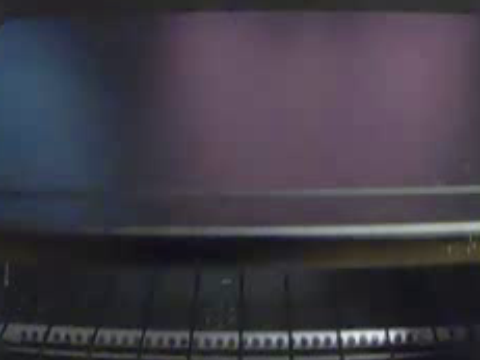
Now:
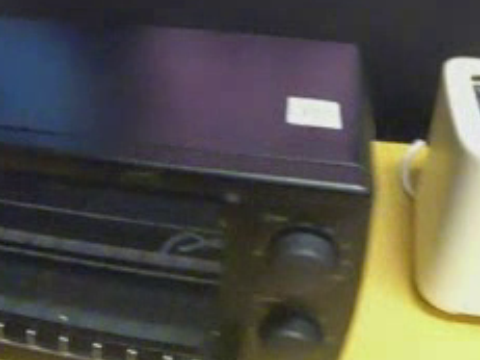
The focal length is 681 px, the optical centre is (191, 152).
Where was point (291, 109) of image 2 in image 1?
out of view
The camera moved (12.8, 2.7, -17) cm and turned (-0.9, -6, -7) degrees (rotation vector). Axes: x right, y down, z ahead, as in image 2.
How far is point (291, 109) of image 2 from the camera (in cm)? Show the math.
Same point in image 1: out of view, so can't triangulate
Depth ≈ 40.0 cm
